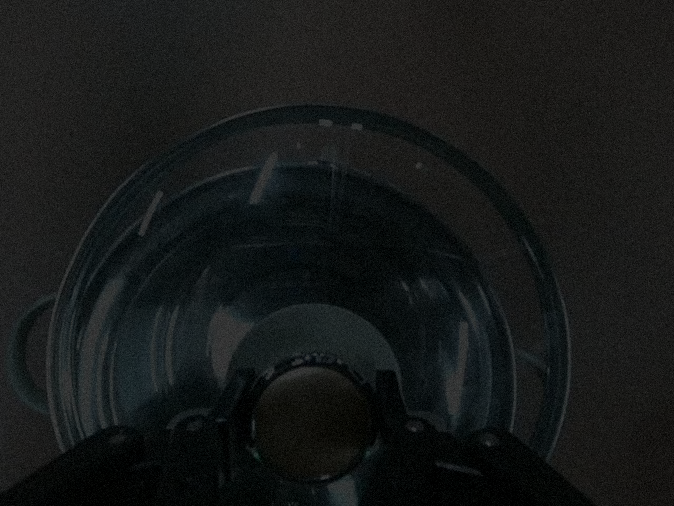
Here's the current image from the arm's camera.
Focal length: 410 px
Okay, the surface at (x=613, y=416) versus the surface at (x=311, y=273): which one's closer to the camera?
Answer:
The surface at (x=311, y=273).
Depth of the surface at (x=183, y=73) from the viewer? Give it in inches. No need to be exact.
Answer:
14 in.
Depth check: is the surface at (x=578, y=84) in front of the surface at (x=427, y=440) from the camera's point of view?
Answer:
No.
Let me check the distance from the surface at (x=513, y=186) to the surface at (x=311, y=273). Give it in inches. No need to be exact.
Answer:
10 in.
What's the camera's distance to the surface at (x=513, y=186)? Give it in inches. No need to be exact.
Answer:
14 in.
